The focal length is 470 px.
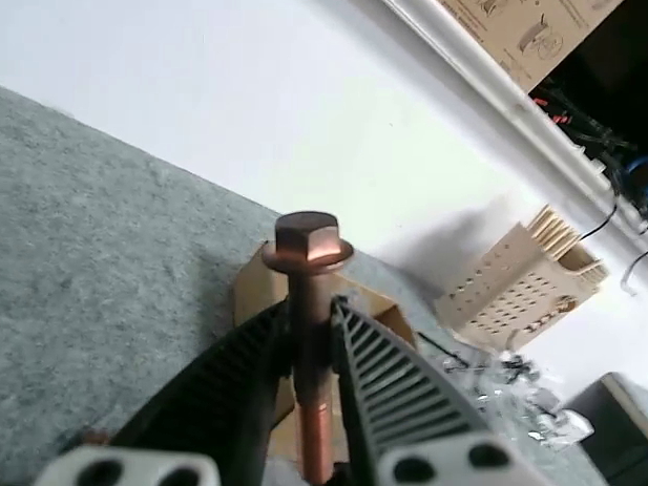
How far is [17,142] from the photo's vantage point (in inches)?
13.79

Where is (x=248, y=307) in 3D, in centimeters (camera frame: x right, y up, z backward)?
(-5.6, -4.7, -34.8)

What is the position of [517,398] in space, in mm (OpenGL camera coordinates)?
(231, -186, -565)

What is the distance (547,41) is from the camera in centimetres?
53.1

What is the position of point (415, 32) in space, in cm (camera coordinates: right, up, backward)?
(8.9, 20.6, -46.4)

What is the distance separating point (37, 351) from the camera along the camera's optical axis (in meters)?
0.241

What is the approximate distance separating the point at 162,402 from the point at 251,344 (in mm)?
22

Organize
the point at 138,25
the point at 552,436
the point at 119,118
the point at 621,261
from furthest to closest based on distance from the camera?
the point at 621,261 → the point at 552,436 → the point at 119,118 → the point at 138,25

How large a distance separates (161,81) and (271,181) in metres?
0.153

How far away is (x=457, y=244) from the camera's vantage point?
2.253 ft

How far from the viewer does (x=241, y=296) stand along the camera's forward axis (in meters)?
0.364

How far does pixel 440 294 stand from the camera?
0.721 m

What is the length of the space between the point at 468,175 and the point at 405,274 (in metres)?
0.167

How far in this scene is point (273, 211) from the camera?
0.549 metres

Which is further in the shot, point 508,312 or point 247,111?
point 508,312

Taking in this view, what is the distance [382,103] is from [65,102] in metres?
0.303

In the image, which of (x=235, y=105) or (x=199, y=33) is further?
(x=235, y=105)

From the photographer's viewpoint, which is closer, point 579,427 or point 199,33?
point 199,33

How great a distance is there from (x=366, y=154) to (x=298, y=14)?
6.71 inches

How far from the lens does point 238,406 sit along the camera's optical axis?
3.65 inches

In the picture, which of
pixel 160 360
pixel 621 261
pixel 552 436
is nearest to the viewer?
pixel 160 360

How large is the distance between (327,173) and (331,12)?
0.560 ft

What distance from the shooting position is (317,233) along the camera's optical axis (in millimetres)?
98
